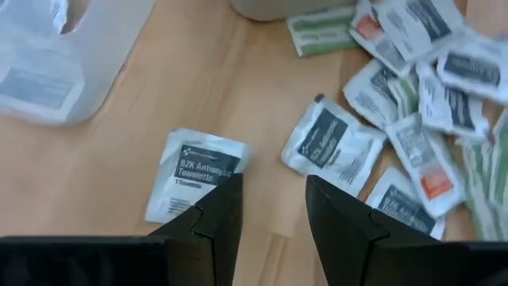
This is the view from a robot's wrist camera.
> What's the along-axis gap between the gripper tips and the white antiseptic packet at pixel column 190, row 171?
4.6cm
> How big is the sideways gap from the hand to the white antiseptic packet at pixel column 190, row 171, and which way?
Left by 5.0cm
